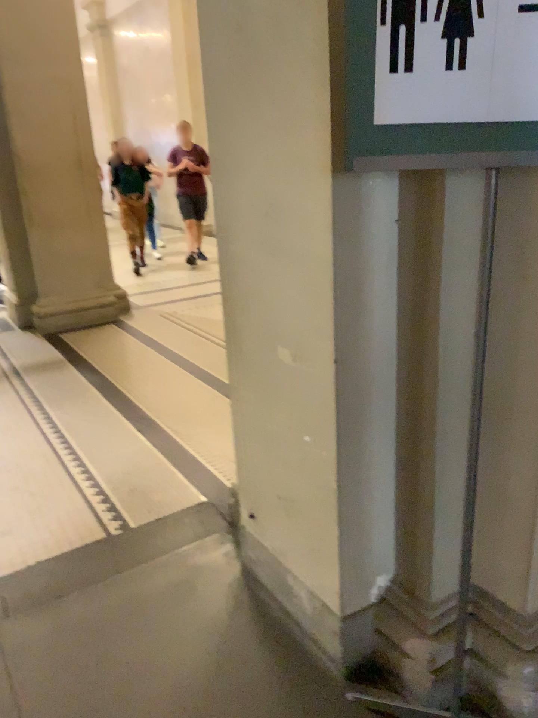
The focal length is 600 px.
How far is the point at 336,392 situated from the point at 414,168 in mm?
594

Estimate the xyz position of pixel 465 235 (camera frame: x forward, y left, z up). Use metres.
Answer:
(1.35, -0.44, 0.27)

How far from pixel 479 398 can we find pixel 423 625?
650 millimetres

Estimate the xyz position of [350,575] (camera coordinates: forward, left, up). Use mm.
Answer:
(1679, -224, -610)

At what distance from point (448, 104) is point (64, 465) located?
2583 millimetres

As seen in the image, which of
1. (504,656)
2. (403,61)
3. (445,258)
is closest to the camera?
(403,61)

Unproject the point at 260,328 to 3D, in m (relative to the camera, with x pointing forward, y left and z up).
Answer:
(1.69, 0.03, 0.08)

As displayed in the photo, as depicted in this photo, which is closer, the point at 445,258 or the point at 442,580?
the point at 445,258

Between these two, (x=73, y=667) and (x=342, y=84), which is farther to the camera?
(x=73, y=667)

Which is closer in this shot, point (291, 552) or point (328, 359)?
point (328, 359)

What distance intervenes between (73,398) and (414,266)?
9.67 ft

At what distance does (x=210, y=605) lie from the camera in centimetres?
205

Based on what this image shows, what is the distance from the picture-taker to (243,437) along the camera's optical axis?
194cm

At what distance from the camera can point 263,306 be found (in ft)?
5.43

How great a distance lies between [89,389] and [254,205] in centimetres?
270

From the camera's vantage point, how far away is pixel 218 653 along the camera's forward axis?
6.06ft

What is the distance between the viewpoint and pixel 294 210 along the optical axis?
1436 millimetres

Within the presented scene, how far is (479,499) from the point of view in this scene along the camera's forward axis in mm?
1566

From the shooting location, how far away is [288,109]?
1.37m

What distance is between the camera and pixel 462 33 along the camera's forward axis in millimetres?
953

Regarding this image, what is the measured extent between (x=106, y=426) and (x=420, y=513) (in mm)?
2246

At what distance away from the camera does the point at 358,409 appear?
1.53 metres

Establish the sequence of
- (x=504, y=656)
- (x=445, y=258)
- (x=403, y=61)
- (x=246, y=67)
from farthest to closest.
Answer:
1. (x=504, y=656)
2. (x=246, y=67)
3. (x=445, y=258)
4. (x=403, y=61)
